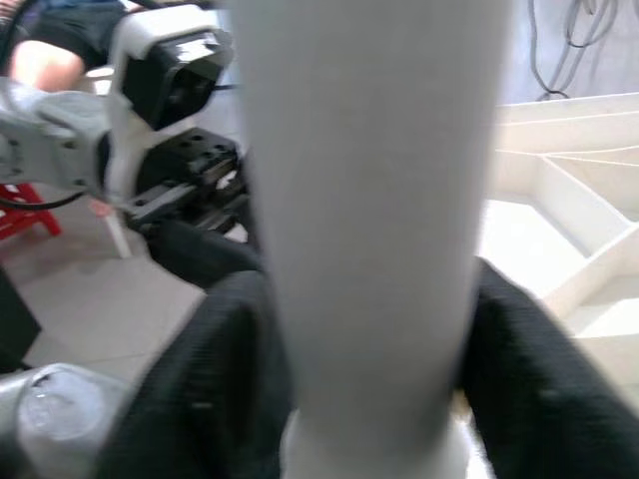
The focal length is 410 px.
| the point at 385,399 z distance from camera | 2.7 inches |
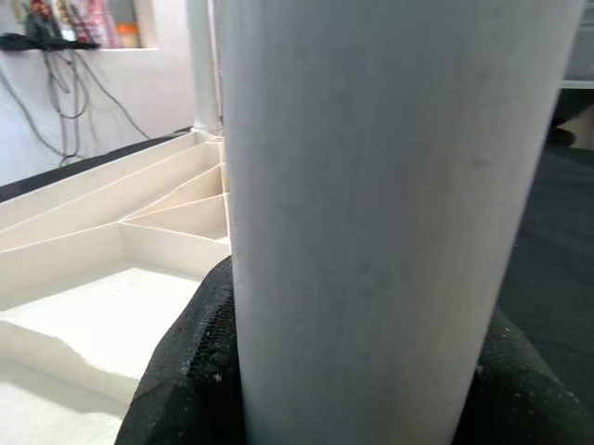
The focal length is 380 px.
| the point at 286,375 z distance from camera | 2.2 inches |
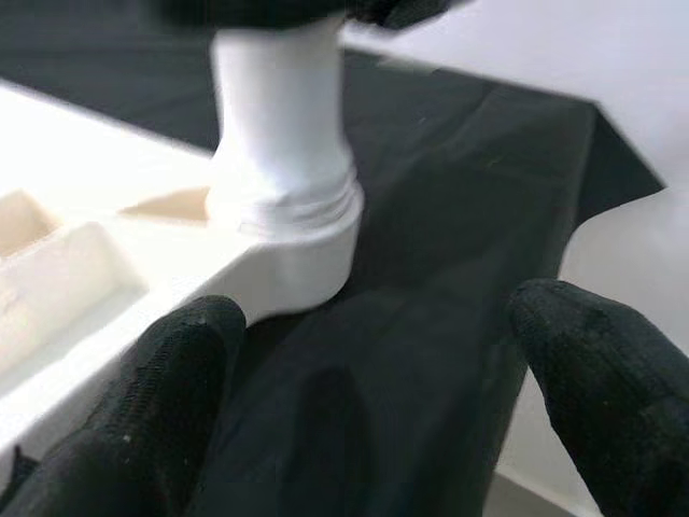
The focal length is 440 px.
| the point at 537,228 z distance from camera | 9.3 inches |
